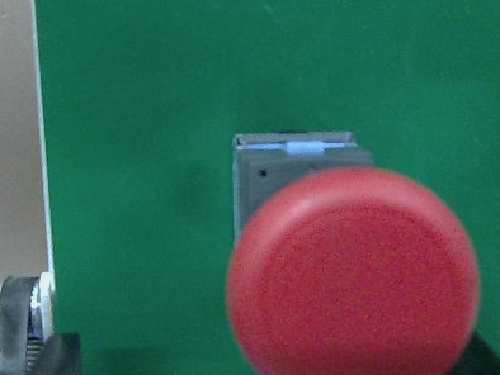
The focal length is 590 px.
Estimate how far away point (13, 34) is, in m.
0.224
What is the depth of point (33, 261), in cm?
23.5
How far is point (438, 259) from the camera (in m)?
0.100
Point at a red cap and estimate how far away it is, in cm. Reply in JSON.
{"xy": [352, 292], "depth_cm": 10.0}
